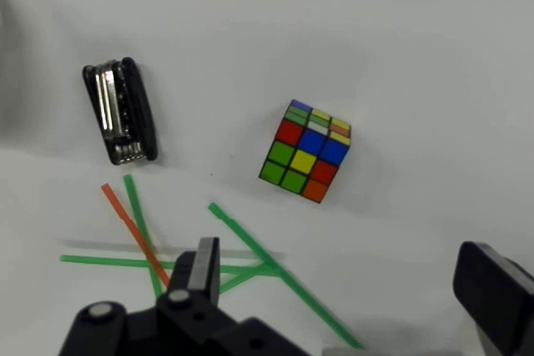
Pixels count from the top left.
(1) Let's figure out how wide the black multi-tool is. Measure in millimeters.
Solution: 46 millimetres.
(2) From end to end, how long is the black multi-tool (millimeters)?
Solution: 86 millimetres.
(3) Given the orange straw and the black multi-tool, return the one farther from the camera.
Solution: The orange straw.
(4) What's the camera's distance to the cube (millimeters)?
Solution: 323 millimetres.
